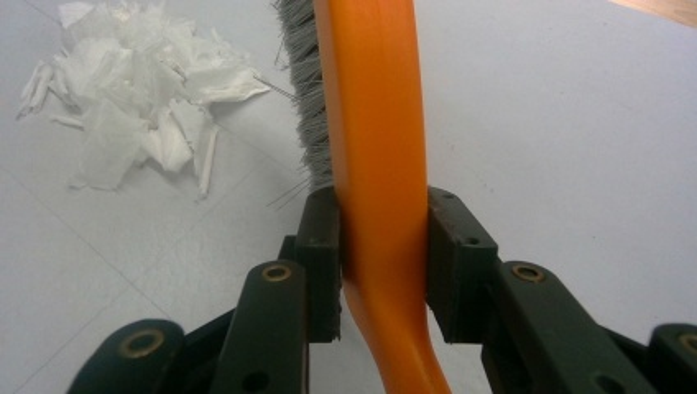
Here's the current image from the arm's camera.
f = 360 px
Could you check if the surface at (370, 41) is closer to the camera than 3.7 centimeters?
No.
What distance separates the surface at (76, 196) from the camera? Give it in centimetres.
About 18.2 centimeters.
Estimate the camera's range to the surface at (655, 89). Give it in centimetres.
About 24.6 centimeters.
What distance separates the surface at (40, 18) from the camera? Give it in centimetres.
About 25.9 centimeters.
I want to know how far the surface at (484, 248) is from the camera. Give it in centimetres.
About 7.3 centimeters.
